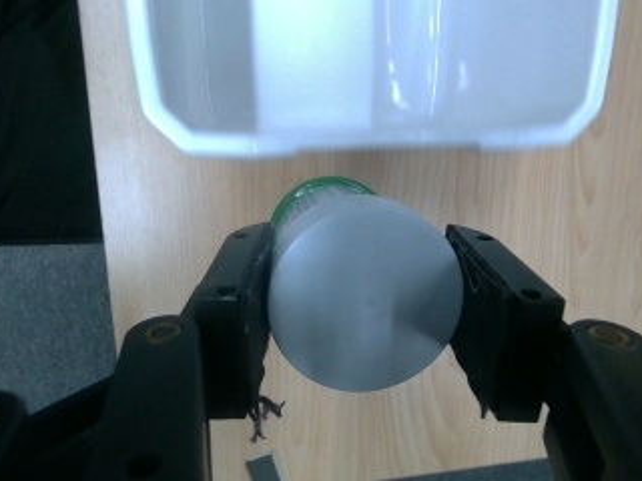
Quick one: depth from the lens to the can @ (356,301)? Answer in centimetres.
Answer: It's about 8.7 centimetres away.
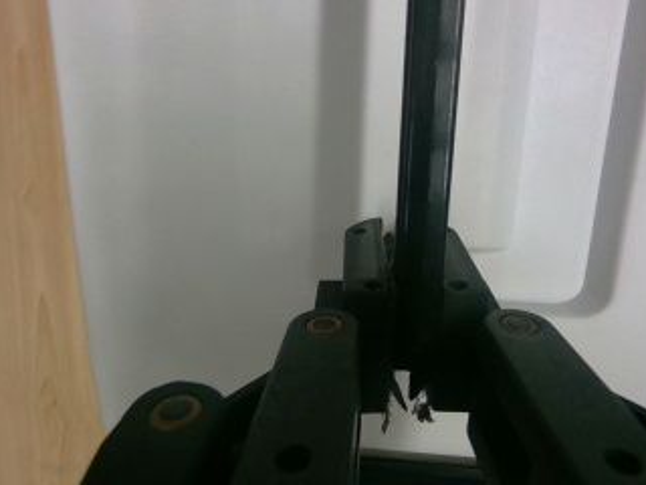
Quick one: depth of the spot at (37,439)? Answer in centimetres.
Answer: It's about 38.4 centimetres away.
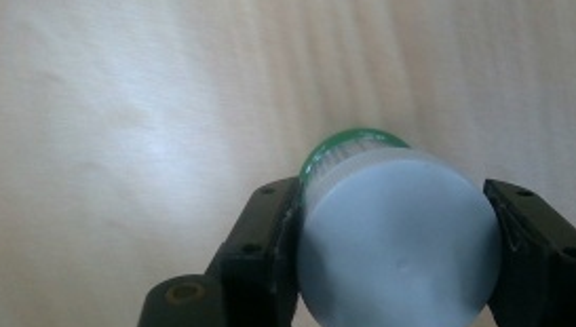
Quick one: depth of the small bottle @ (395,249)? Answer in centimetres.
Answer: It's about 8.4 centimetres away.
